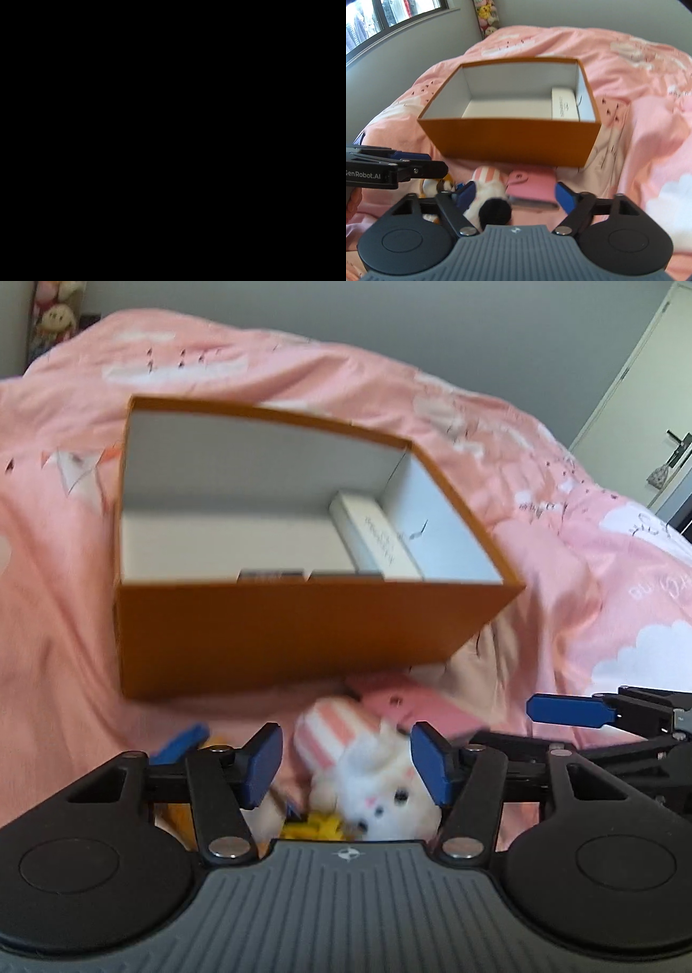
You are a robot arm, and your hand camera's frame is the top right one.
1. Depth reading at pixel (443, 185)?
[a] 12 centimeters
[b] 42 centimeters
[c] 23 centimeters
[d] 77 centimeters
[c]
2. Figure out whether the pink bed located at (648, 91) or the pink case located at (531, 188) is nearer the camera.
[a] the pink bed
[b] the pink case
[b]
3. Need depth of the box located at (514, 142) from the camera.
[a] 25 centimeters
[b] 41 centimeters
[a]
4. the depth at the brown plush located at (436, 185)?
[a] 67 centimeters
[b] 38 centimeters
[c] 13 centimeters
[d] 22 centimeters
[d]
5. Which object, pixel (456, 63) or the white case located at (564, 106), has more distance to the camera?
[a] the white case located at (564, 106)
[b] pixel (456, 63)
[b]
